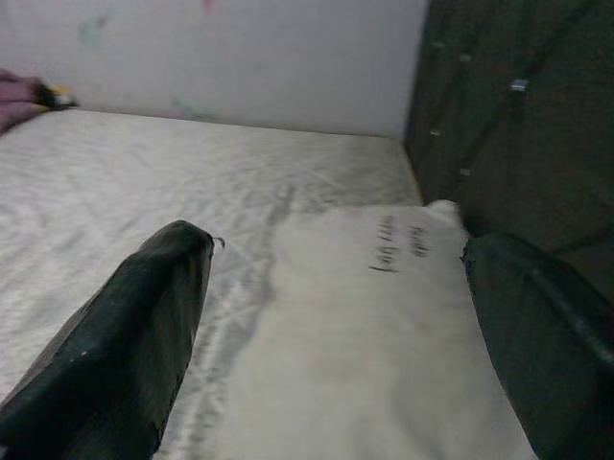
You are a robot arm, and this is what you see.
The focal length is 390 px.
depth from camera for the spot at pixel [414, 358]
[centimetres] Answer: 35.9 cm
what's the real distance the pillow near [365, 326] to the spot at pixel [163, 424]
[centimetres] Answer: 33.8 cm
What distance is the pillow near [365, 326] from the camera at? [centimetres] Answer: 39.7 cm
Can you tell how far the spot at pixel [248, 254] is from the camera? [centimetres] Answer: 77.5 cm
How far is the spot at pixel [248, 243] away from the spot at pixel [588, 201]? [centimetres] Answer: 58.5 cm
